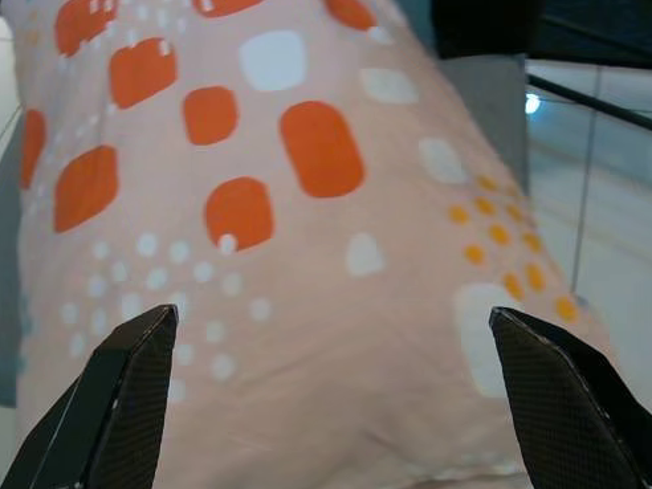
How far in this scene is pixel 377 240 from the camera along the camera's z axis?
348 mm

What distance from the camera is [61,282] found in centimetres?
35.9

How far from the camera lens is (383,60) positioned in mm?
443

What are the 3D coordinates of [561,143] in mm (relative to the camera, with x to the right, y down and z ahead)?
(422, -180, 1007)

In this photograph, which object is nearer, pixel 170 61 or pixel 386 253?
pixel 386 253

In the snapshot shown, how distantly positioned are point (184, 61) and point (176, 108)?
0.046 metres

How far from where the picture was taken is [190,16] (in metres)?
0.439

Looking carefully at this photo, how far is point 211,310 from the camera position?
0.329 metres

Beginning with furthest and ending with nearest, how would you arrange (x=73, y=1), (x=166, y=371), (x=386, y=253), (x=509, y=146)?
1. (x=509, y=146)
2. (x=73, y=1)
3. (x=386, y=253)
4. (x=166, y=371)

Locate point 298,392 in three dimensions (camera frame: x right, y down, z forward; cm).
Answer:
(-1.7, 8.9, 32.0)

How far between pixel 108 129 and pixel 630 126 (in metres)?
0.933

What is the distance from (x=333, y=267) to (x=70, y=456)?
0.274 meters

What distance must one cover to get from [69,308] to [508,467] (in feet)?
1.038

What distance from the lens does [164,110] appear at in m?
0.392

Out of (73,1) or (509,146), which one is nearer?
(73,1)

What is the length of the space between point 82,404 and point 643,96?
45.23 inches

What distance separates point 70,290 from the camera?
1.161 ft

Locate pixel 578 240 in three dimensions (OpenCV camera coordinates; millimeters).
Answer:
(415, -5, 919)

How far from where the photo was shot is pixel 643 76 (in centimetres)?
103.5

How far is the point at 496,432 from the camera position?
1.159 feet

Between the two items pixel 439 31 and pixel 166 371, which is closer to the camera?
pixel 166 371

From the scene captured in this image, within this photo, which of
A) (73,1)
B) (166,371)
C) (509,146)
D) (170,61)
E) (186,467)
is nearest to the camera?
(166,371)

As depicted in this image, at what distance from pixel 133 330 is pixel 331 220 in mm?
260
